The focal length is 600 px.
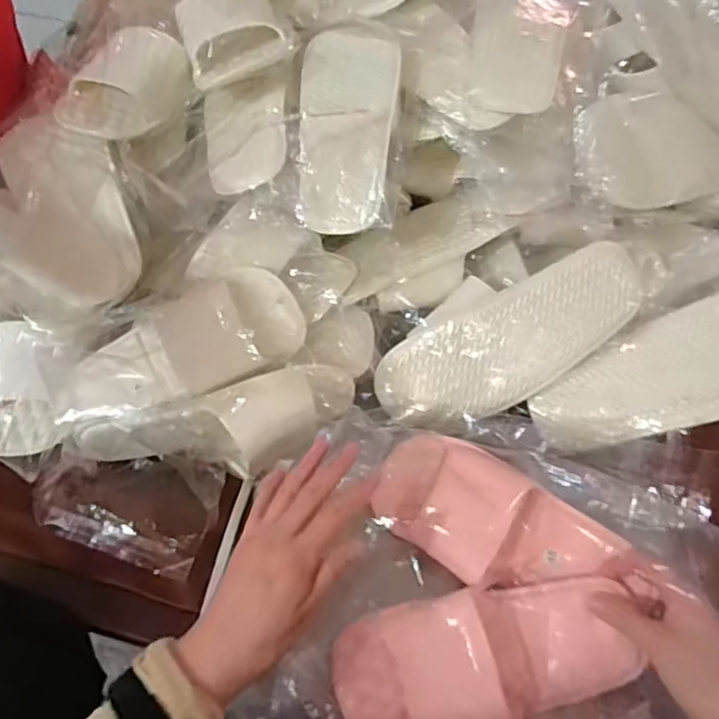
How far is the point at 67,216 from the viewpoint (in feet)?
1.819

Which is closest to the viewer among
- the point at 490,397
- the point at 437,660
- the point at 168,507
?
the point at 437,660

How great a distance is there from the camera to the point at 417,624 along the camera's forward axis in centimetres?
45.7

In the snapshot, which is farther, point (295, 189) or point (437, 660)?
point (295, 189)

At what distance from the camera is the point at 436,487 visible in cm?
51.3

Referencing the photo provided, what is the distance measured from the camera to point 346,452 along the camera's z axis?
466mm

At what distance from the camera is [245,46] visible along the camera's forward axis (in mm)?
568

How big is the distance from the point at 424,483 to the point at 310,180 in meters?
0.286

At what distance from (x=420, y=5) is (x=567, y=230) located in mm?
278

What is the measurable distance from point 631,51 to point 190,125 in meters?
0.445

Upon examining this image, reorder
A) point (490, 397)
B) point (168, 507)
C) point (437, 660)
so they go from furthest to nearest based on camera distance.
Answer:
point (490, 397), point (168, 507), point (437, 660)

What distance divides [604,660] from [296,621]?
229 millimetres

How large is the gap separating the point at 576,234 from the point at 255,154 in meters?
0.323

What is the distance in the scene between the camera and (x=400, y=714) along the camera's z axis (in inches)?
18.39

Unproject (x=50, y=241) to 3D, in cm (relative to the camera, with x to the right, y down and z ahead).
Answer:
(-29.0, -11.2, 55.7)

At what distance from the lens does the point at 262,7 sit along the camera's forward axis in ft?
1.927

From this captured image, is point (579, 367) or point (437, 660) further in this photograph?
point (579, 367)

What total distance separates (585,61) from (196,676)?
600mm

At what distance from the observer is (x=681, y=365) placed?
1.882 ft

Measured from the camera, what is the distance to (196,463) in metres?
0.546

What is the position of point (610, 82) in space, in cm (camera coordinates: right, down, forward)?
(24.3, -26.9, 56.5)

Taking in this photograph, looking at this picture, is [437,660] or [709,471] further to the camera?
[709,471]

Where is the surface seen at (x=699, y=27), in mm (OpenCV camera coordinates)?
(348, -340, 594)
